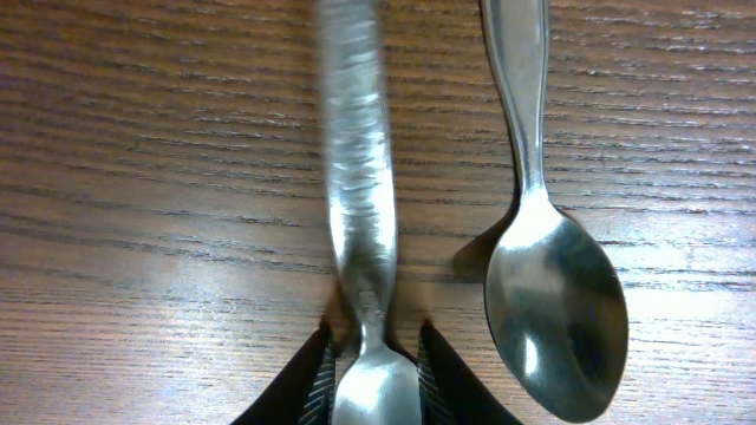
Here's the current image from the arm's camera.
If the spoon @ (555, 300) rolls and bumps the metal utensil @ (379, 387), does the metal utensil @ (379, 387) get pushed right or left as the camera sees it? left
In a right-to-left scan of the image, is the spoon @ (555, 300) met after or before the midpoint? before
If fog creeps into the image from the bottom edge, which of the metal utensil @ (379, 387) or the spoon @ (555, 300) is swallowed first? the metal utensil
